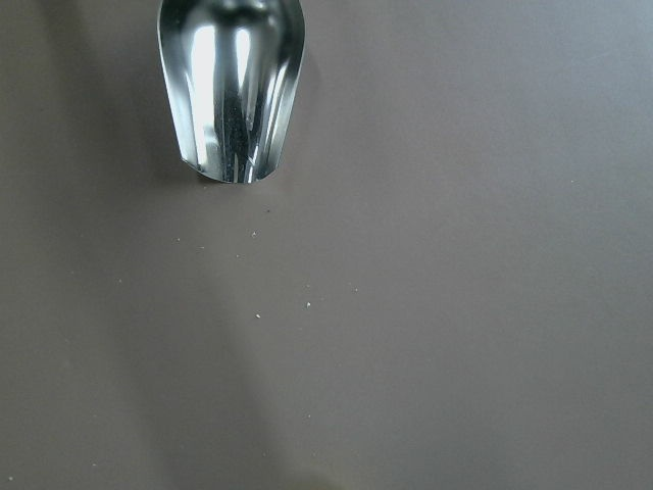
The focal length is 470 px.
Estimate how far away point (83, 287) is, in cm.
35.4
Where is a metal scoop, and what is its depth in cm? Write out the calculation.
Pixel: (232, 53)
Endpoints: (167, 91), (294, 91)
Apparent span = 294 - 167 = 127 px
Real span ≈ 8.7 cm
Depth = focal length · real span / apparent span = 470 · 8.7 / 127 = 32.2 cm
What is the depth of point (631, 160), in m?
0.36
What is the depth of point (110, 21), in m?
0.34
